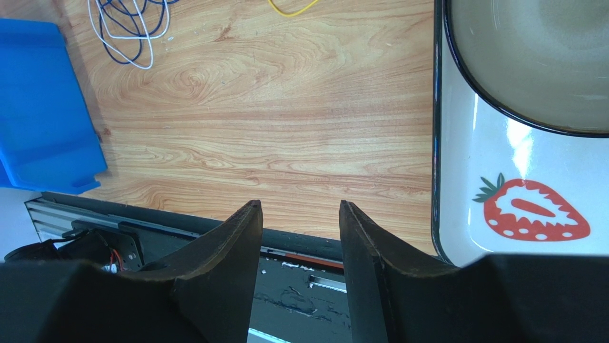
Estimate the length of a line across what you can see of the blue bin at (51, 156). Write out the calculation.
Physical size: about 22.2 cm
Edge pixels: (53, 24), (53, 191)
Size in pixels = 191 - 24 = 167 px
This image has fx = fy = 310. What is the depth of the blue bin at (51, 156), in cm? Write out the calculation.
Depth = focal length * physical size / size in pixels = 310 * 22.2 / 167 = 41.2 cm
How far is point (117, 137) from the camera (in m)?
0.429
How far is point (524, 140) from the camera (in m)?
0.198
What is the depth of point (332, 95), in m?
0.255
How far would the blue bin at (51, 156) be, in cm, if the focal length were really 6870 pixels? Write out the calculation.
Depth = focal length * physical size / size in pixels = 6870 * 22.2 / 167 = 913.3 cm
